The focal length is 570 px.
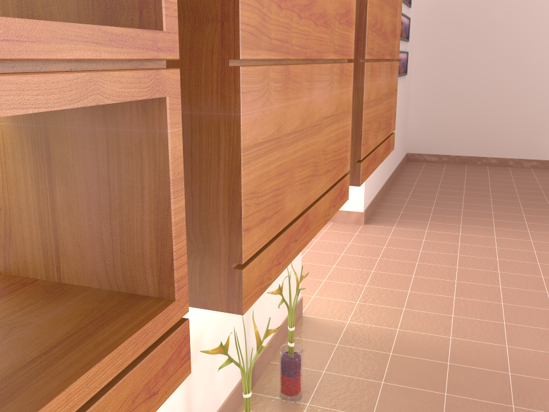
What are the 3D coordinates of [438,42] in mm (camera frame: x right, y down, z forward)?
(1927, -1916, 6684)

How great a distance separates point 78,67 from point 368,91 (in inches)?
61.5

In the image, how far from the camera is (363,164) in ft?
6.66

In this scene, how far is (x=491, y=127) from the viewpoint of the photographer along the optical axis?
672cm

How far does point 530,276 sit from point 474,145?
3769mm

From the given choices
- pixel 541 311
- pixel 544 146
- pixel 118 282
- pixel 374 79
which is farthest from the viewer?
pixel 544 146

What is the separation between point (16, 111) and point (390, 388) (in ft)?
6.64

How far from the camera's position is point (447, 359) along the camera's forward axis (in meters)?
2.42

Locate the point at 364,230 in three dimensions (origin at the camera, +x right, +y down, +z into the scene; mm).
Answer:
(669, 181, 4233)

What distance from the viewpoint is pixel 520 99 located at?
6547 mm

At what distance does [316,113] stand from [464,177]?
5138 millimetres

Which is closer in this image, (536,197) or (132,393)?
(132,393)

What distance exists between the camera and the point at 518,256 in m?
3.68

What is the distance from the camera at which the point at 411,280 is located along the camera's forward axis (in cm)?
327

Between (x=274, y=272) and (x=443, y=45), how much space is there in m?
6.21

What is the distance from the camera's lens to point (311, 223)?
1391 millimetres

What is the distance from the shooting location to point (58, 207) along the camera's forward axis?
0.78 m

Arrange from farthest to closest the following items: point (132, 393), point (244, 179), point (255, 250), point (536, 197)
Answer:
point (536, 197) → point (255, 250) → point (244, 179) → point (132, 393)

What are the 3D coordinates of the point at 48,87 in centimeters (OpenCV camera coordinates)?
(-20, -10, 49)

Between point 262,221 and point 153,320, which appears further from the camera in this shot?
point 262,221

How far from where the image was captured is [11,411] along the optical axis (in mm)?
512

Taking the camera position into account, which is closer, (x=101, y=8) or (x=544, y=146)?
(x=101, y=8)

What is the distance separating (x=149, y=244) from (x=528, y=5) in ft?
22.0
